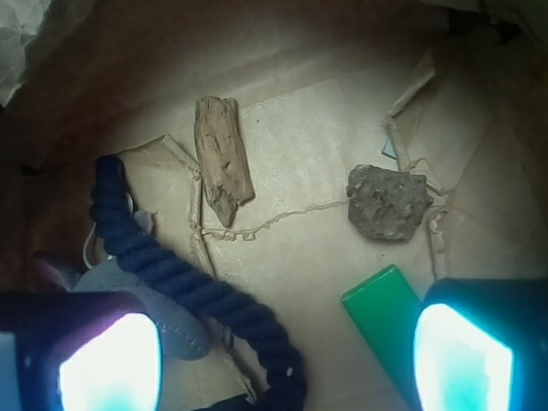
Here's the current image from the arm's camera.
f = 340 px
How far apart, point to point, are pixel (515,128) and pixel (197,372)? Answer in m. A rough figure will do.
0.19 metres
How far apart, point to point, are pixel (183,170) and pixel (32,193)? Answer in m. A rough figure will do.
0.08 metres
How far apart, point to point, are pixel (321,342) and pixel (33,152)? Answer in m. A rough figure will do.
0.17 metres
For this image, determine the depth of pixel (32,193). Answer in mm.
177 millimetres
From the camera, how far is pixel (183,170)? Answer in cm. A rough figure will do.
18 centimetres
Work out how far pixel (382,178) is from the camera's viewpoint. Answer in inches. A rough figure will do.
6 inches
